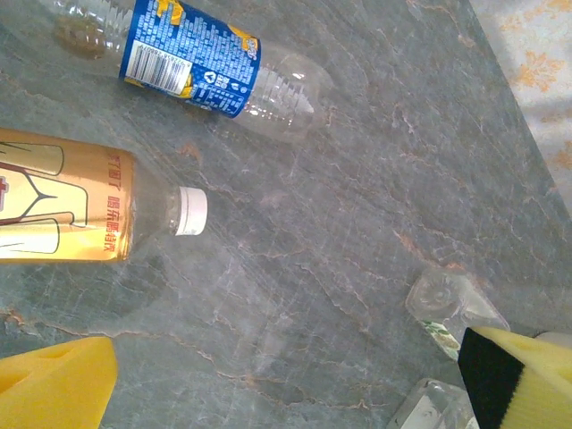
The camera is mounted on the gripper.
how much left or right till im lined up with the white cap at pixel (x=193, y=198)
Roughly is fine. Left 2 in
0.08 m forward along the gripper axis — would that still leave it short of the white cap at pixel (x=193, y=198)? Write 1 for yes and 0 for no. 1
